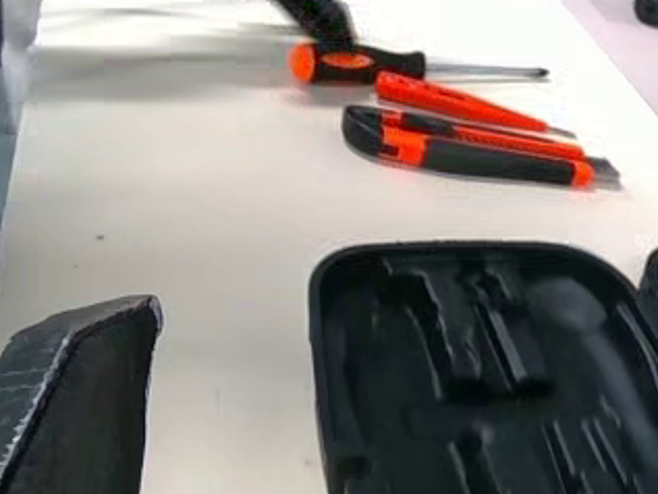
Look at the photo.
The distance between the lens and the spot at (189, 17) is 513 mm.
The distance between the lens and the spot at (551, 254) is 341 mm.
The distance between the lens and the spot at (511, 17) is 607 mm.
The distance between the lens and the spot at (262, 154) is 411 mm.
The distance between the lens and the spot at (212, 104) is 439 mm.
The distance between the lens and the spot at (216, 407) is 280 mm.
